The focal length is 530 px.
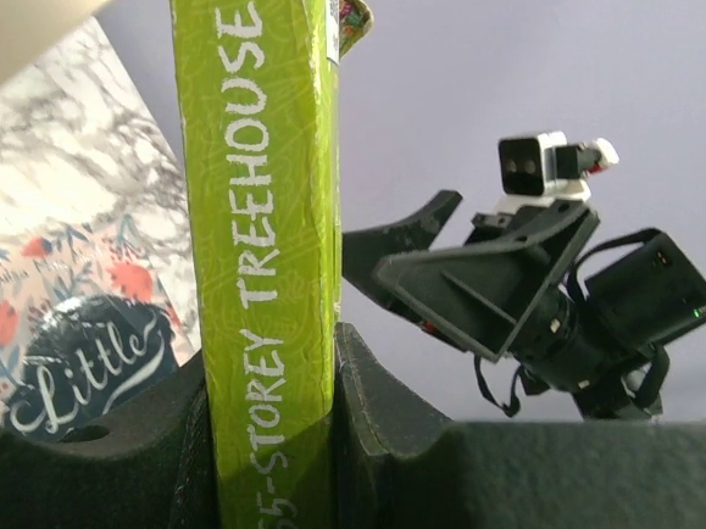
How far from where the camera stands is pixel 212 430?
0.086 metres

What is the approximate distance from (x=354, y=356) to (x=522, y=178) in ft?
0.951

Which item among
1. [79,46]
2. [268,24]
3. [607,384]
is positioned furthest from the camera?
[79,46]

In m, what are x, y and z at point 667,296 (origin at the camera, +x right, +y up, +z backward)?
(0.192, -0.020, -0.337)

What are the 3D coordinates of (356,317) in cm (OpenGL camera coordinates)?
(0.3, -8.3, -83.7)

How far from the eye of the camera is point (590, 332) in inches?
14.57

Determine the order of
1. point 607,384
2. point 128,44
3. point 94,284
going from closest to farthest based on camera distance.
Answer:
point 94,284, point 607,384, point 128,44

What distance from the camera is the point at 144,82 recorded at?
0.798m

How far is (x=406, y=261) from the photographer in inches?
10.66

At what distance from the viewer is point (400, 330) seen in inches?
32.74

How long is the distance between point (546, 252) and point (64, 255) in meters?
0.265

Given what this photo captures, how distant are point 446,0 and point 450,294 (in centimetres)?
56.7

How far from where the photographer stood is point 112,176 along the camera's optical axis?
0.620 m

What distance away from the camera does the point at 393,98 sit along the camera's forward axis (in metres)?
0.750

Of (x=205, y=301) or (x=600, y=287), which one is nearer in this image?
(x=205, y=301)

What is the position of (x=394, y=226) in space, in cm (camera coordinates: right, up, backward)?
(2.9, 2.7, -38.2)

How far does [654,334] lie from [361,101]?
1.720 feet

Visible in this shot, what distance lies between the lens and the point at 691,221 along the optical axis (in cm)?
73.3

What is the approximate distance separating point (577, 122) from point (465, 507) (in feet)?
2.543

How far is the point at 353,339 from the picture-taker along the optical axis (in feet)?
0.413

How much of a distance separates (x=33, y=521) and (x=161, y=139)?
803 millimetres

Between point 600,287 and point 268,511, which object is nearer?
point 268,511

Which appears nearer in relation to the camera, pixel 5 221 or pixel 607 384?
pixel 607 384
